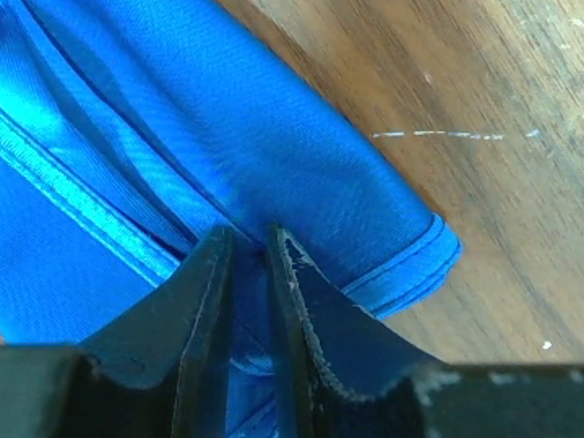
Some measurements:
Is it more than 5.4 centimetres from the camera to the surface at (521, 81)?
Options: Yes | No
Yes

